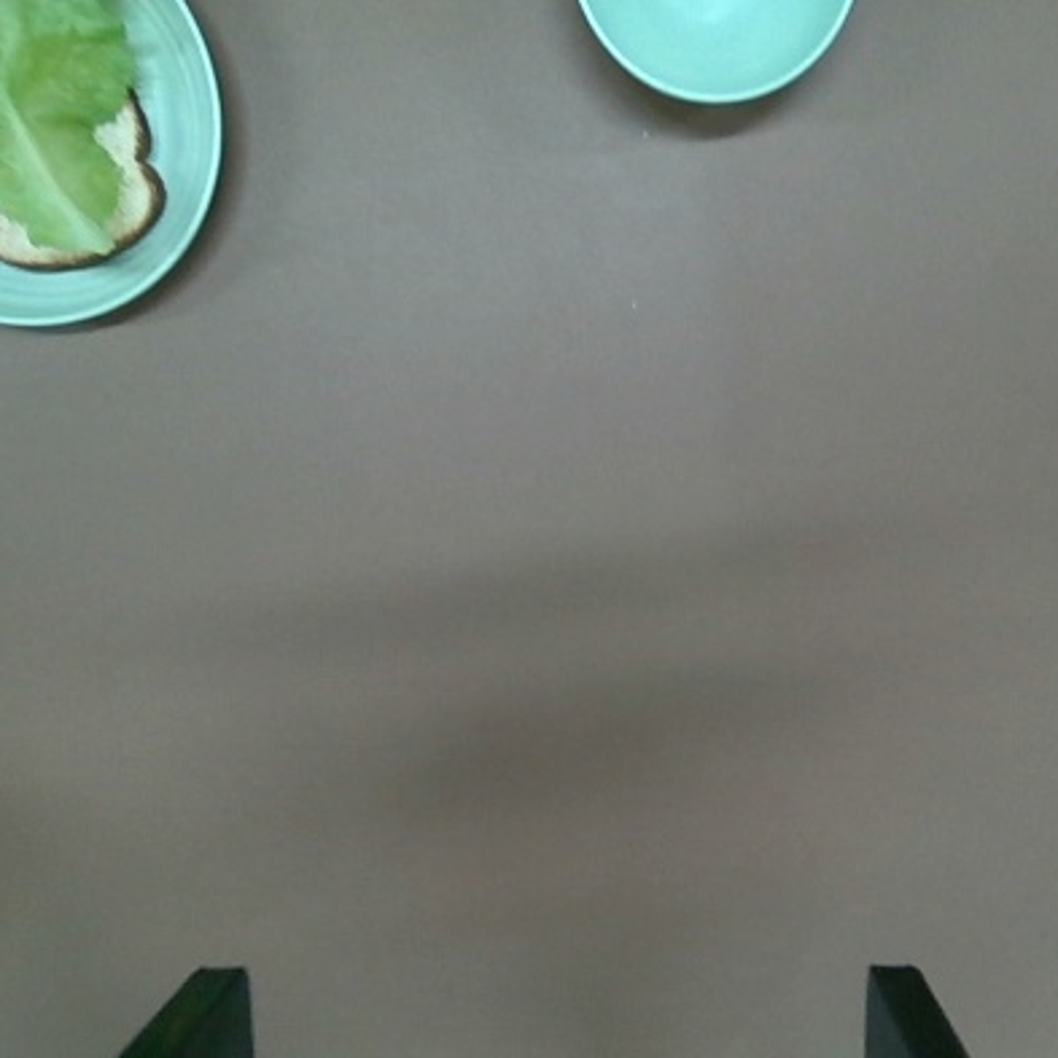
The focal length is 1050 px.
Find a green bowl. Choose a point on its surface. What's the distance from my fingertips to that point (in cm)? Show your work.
Where the fingertips would meet: at (562, 990), depth ≈ 16.4 cm
Green bowl: at (712, 20), depth ≈ 50.7 cm
Ahead = object depth - fingertip depth = 50.7 - 16.4 = 34.3 cm
Right of the fingertips ≈ 5.2 cm
Down from the fingertips ≈ -34.4 cm
Straight-line distance = √(ahead² + right² + down²) = √(34.3² + 5.2² + (-34.4)²) = 48.9 cm
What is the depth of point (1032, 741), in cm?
62.4
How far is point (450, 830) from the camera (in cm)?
61.2
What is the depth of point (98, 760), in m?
0.588
